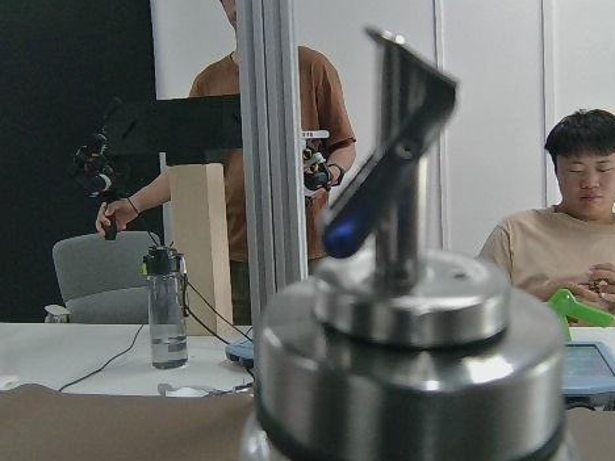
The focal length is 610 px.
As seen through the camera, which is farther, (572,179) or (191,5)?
(191,5)

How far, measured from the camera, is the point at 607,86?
2.33 m

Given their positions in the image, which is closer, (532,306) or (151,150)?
(532,306)

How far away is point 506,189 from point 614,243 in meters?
0.95

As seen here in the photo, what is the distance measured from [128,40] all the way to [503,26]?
1.63m

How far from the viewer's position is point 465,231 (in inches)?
99.78

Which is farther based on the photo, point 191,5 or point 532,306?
point 191,5

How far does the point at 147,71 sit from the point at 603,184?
2.00 metres

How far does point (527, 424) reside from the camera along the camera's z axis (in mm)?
222

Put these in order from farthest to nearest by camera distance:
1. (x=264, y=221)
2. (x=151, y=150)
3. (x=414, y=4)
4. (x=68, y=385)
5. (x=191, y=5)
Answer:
(x=191, y=5) → (x=414, y=4) → (x=151, y=150) → (x=68, y=385) → (x=264, y=221)

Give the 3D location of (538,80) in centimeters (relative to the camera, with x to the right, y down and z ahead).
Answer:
(93.1, -60.5, 239.1)

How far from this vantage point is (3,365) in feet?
4.28

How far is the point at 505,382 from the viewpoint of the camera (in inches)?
8.58

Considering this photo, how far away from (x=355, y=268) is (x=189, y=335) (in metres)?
1.24

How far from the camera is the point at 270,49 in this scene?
0.66m

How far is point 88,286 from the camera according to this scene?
255.9 cm

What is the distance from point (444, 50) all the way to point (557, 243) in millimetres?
1175

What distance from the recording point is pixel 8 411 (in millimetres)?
759

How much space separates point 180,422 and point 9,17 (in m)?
2.73

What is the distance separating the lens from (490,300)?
8.97 inches

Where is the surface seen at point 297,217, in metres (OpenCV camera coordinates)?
(-0.011, -0.015, 0.677)

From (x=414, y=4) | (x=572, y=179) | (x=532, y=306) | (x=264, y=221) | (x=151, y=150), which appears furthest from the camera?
(x=414, y=4)

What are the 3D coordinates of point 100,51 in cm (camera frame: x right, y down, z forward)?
(-93.3, -80.8, 276.5)
